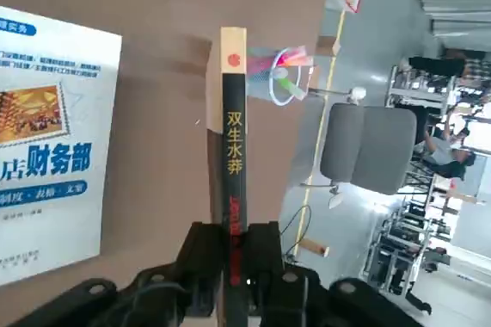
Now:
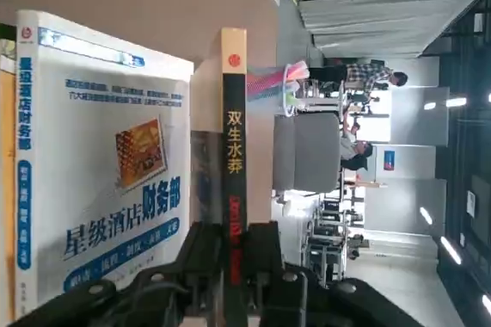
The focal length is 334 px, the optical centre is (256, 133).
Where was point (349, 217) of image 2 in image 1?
[435, 227]
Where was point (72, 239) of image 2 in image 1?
out of view
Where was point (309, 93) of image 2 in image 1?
[415, 85]
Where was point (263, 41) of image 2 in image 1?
[297, 21]
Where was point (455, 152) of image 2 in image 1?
out of view
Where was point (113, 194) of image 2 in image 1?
out of view
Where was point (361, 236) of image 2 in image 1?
[444, 250]
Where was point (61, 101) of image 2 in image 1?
out of view
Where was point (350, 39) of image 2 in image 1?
[480, 28]
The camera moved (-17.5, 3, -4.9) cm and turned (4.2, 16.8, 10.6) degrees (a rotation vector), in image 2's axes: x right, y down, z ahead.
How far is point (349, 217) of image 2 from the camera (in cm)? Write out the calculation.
In image 1: (435, 227)
Lens distortion: small
Corrected for the turn = (435, 227) rotated by (-4.2, -16.8, -10.6) degrees = (340, 219)
Parallax in x = 340 - 349 = -9 px, too small to triangulate
Depth: about 640.1 cm
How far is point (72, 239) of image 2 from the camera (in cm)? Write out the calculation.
In image 1: out of view, so can't triangulate
Depth: about 20.0 cm
